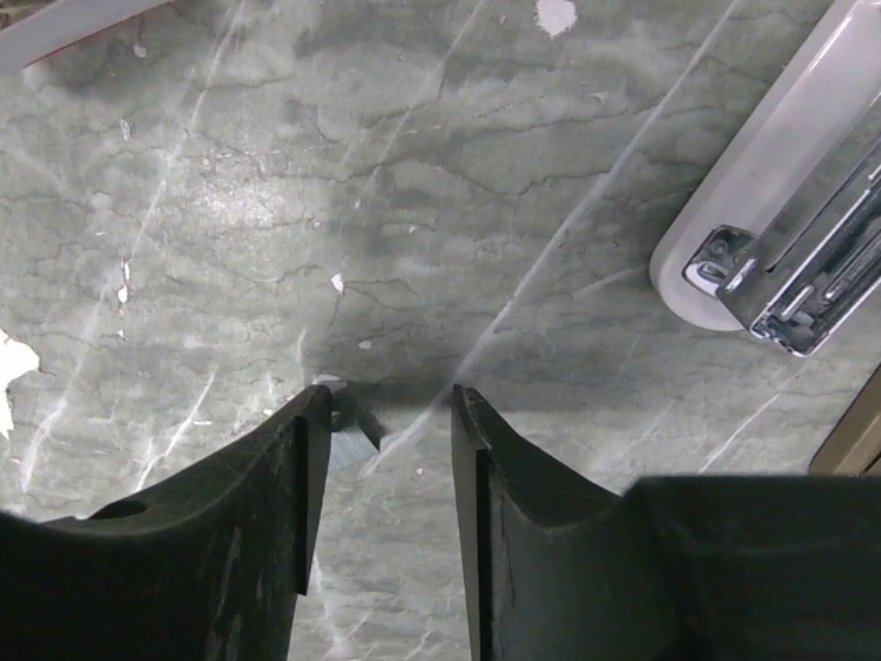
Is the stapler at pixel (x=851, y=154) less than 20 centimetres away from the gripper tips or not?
Yes
